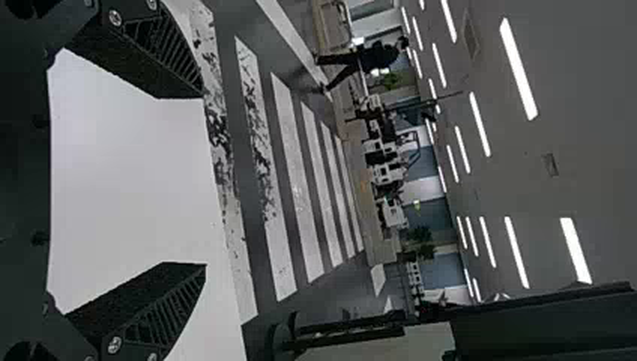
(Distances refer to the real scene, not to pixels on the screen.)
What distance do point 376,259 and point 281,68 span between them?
13.958ft

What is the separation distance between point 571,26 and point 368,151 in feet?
22.164

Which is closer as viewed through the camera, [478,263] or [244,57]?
[244,57]

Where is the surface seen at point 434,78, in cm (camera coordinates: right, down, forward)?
(336.5, -302.8, 984.0)

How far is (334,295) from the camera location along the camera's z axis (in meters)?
3.876

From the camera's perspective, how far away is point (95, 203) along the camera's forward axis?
16.56 inches

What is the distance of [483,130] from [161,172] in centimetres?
640.1

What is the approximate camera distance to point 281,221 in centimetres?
288.2

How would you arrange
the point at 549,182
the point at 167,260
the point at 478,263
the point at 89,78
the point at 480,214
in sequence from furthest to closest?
the point at 478,263
the point at 480,214
the point at 549,182
the point at 167,260
the point at 89,78

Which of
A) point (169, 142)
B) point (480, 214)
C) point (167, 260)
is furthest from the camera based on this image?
point (480, 214)

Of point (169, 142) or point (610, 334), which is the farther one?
point (610, 334)

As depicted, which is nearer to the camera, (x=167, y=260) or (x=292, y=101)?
(x=167, y=260)

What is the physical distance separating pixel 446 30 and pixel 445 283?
35.875ft

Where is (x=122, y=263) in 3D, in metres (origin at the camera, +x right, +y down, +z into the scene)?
(-0.272, 0.115, 0.438)

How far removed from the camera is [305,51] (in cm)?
549.3

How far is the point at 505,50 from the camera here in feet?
13.574

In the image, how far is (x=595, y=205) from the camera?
115.79 inches

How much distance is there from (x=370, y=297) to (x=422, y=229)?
31.466 feet

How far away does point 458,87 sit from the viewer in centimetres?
710.9

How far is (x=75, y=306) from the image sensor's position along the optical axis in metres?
0.369

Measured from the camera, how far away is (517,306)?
1.365 meters

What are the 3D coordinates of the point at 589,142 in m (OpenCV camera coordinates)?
(2.312, -0.321, 2.810)

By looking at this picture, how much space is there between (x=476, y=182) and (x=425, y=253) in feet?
25.019
